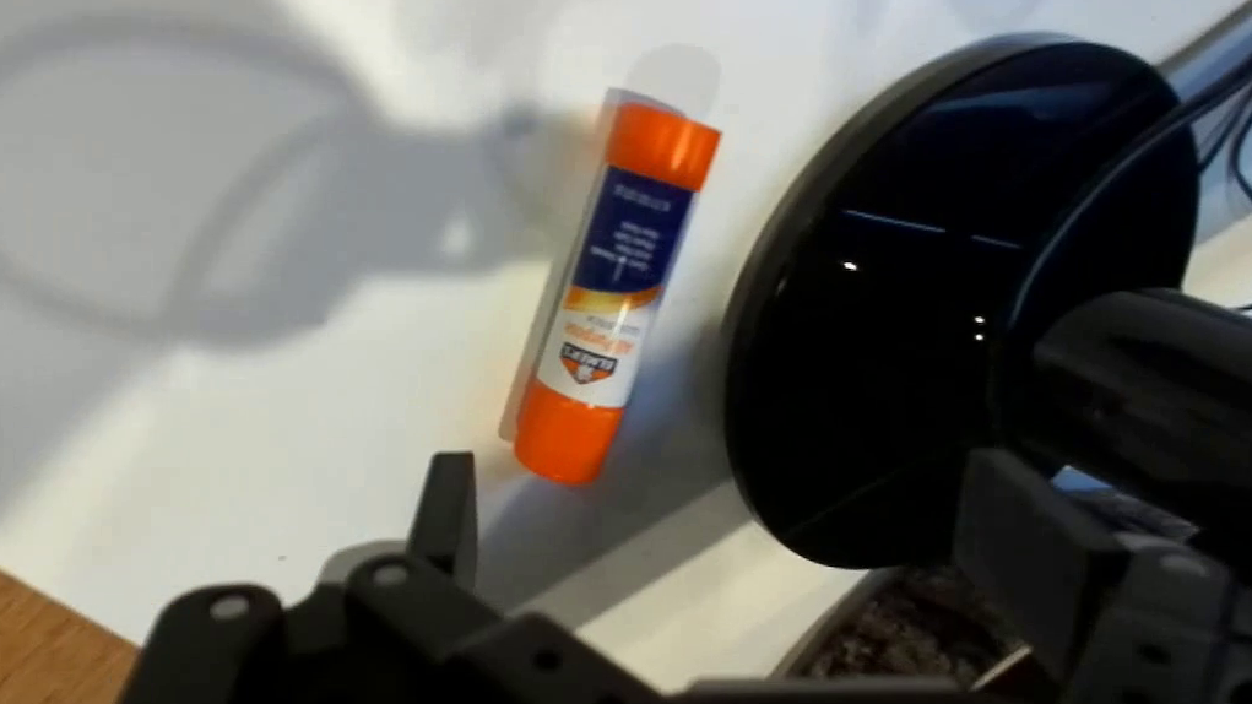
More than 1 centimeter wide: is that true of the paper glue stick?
Yes.

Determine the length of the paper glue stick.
I'd put the paper glue stick at 10.4 centimeters.

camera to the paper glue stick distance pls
24.0 centimeters or so.

